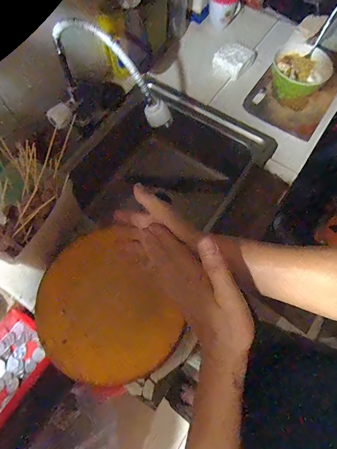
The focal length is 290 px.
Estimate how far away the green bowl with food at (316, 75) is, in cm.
77.1
